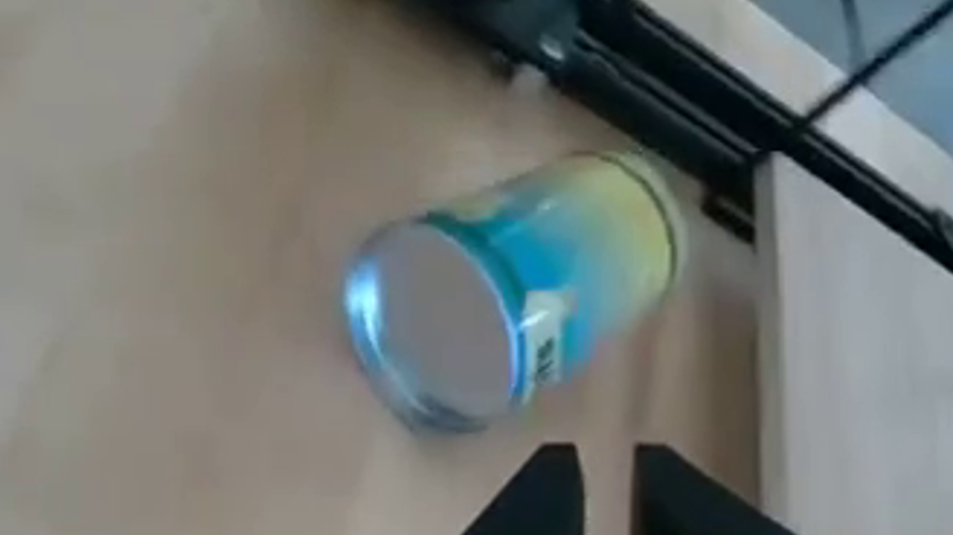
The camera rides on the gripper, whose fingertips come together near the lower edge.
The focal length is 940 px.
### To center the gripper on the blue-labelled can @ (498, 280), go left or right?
That's left.

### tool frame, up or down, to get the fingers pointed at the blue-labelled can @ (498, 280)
It's down in the gripper's frame.

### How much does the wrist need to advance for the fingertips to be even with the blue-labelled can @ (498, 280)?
Roughly 0.155 m ahead of the tips.

